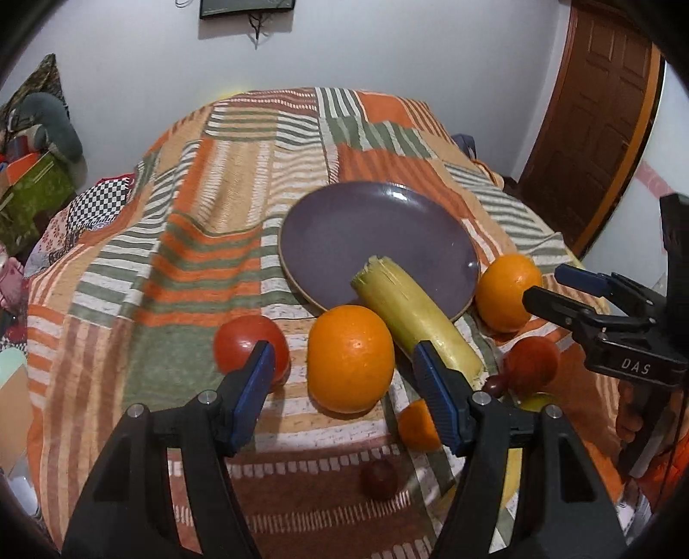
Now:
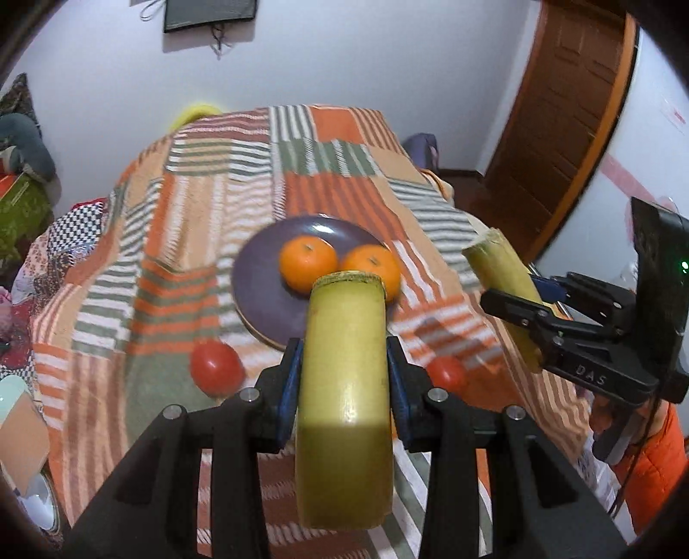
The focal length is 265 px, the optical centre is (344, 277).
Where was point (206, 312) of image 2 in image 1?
[244, 278]
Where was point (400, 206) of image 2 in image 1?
[460, 188]
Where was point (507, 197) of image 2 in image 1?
[541, 205]
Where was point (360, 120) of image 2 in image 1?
[409, 107]
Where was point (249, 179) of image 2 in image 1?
[297, 148]
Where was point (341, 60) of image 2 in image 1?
[379, 57]
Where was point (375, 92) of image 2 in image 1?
[413, 91]
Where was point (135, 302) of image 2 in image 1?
[154, 259]
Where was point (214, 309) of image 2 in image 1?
[254, 274]
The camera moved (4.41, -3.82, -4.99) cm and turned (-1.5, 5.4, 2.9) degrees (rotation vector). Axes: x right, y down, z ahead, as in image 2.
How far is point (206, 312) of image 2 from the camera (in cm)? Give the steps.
Same point in image 1: (244, 278)
Lens distortion: too large to triangulate
Depth by eye ≈ 25.6 cm
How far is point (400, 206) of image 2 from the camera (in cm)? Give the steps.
Same point in image 1: (460, 188)
Lens distortion: too large to triangulate
Depth by eye ≈ 43.6 cm
